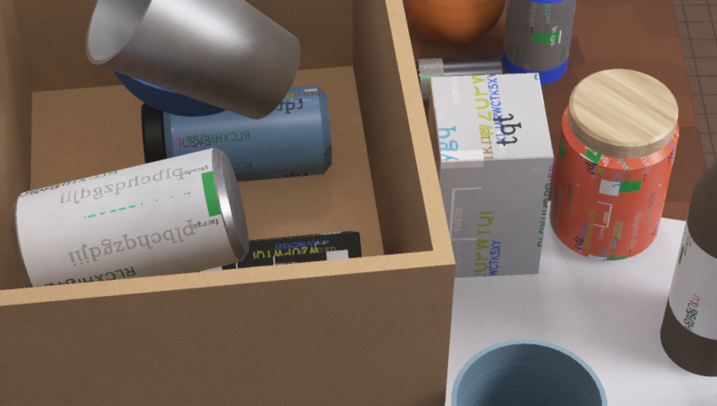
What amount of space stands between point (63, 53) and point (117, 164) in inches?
3.71

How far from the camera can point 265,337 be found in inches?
33.87

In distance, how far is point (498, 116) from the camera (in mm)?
1042

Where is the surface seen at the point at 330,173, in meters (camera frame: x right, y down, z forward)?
(-0.020, -0.021, 1.164)

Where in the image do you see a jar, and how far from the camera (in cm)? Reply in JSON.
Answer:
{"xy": [249, 140], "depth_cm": 111.4}

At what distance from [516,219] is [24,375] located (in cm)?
35.3

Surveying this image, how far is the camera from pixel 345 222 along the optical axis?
3.721ft

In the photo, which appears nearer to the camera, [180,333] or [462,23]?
[180,333]

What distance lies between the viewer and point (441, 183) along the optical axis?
40.61 inches

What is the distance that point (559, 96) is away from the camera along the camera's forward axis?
122.2cm

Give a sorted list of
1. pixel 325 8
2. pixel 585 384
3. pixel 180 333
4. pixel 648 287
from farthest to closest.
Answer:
pixel 325 8, pixel 648 287, pixel 585 384, pixel 180 333

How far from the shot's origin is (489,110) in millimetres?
1045

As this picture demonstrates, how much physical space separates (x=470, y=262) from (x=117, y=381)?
12.00 inches

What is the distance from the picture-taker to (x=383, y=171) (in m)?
1.068

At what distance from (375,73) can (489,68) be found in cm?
16.0

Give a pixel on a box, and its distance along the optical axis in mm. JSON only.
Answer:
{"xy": [492, 169], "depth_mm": 1025}

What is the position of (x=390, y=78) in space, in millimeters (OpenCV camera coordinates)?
(19, -74, 974)

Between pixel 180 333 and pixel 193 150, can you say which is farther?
pixel 193 150

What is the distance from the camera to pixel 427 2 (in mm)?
1214
